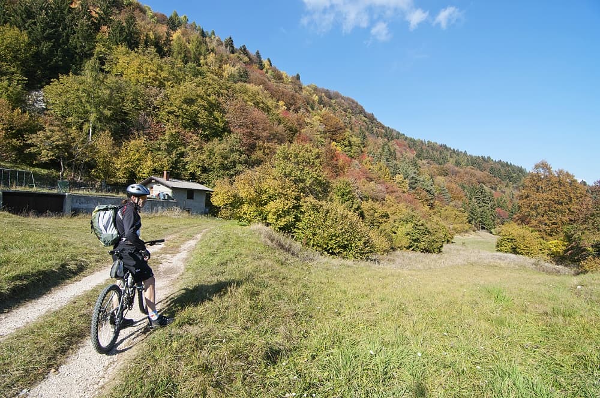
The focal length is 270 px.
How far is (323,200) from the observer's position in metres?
30.9

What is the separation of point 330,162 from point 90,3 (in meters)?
66.0

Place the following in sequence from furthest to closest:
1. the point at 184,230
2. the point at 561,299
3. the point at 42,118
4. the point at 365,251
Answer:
the point at 42,118
the point at 365,251
the point at 184,230
the point at 561,299

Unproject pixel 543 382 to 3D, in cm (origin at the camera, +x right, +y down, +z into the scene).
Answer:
(354, 268, 397)

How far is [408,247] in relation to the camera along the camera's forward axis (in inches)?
1521

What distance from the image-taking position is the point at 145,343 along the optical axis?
170 inches

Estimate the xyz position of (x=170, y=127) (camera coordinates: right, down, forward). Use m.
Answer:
(-18.83, -10.31, 39.53)

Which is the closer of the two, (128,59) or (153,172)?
(153,172)

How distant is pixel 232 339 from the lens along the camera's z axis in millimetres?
4574

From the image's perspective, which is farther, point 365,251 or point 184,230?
point 365,251

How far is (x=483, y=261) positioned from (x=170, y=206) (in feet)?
116

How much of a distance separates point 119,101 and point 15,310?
42423 mm

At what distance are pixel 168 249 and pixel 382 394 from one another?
1098 cm

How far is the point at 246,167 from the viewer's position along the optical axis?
39500 mm

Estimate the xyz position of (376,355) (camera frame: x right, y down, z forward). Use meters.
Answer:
(1.26, 2.57, 4.49)

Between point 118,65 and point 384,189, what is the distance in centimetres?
5356

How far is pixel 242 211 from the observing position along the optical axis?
2564 centimetres

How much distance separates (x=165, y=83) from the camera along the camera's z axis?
46.8 m

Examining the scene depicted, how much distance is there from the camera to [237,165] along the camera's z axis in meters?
38.8

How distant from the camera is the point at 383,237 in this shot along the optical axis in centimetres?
3334

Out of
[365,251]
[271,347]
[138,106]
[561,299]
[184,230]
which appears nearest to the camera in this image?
[271,347]

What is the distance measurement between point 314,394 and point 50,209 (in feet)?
80.4
